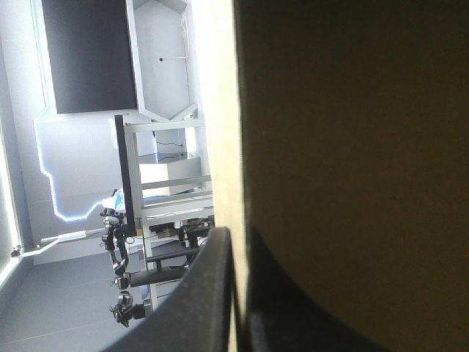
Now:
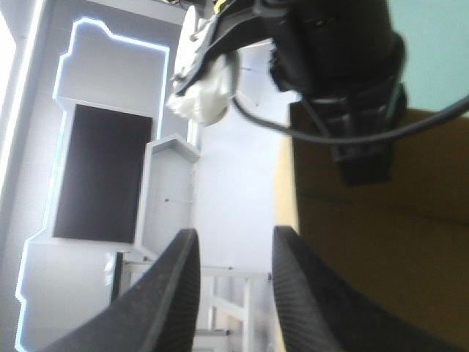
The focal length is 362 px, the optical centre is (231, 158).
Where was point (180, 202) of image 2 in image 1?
[176, 59]
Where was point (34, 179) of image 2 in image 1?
[18, 57]
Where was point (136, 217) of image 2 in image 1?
[134, 82]
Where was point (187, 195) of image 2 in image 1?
[182, 51]
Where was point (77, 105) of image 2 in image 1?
out of view
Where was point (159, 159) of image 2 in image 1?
[143, 14]
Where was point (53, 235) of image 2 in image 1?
[58, 112]
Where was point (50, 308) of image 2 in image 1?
[78, 176]
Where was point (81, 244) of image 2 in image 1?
[88, 116]
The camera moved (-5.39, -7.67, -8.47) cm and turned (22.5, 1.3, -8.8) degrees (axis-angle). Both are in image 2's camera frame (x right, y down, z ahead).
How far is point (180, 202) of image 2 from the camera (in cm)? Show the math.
Same point in image 1: (176, 59)
Lens distortion: small
Without the rotation = (176, 59) rotated by (-22.5, -1.3, 8.8) degrees = (174, 195)
Parallax in y = 195 - 202 = -7 px, too small to triangulate
Depth ≈ 389.5 cm
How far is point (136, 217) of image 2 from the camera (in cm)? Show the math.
Same point in image 1: (134, 82)
Lens distortion: small
Without the rotation = (134, 82) rotated by (-22.5, -1.3, 8.8) degrees = (128, 211)
Parallax in x = 128 - 136 = -8 px, too small to triangulate
Depth ≈ 368.7 cm
